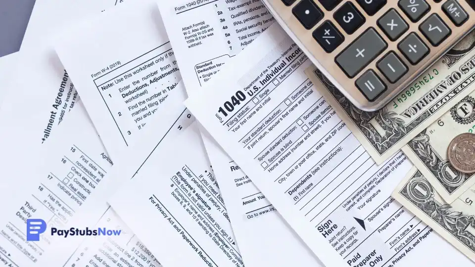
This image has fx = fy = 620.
Prompt: Quick one: depth of the dollar bill serial number at pixel (414, 87)?
Response: Relative to the camera, the dollar bill serial number at pixel (414, 87) sits at a depth of 31.5 centimetres.

Prompt: distance camera the point at (126, 166)
Response: From the lens, the point at (126, 166) is about 33.6 centimetres away.

Prompt: What's the camera's distance to the point at (381, 209)?
Response: The distance from the camera to the point at (381, 209) comes out to 32.2 centimetres.

Prompt: Work out how far the point at (286, 57) is from the camera's viewpoint.
Response: From the viewpoint of this photo, the point at (286, 57) is 32.3 centimetres away.

